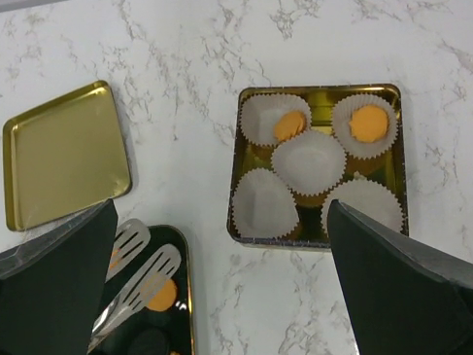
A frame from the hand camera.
Which is the narrower of the two in the real world, the paper cup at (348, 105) or the orange cookie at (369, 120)?
1) the orange cookie 2) the paper cup
Answer: 1) the orange cookie
On the image's horizontal axis, does the orange cookie fall left or right of the gold tin at (65, 156)?
1) left 2) right
Answer: 2) right
Which way, left or right, should the gold tin at (65, 156) be dragged across the image to reach the paper cup?
1) left 2) right
Answer: 2) right
